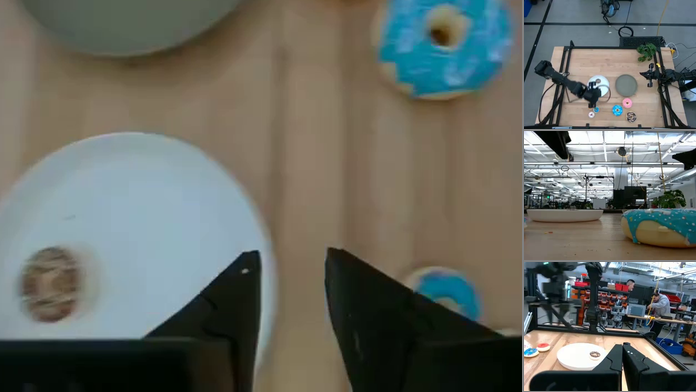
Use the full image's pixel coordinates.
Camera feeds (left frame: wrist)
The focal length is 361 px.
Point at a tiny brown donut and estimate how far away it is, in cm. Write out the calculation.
Pixel: (52, 283)
Edge pixels: (51, 247), (51, 322)
Apparent size = 322 − 247 = 75 px
True size ≈ 4.8 cm
Depth = focal length × true size ÷ apparent size = 361 × 4.8 ÷ 75 = 23.1 cm
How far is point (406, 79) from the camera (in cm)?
23.1
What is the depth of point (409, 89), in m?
0.234
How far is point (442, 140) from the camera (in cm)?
24.3
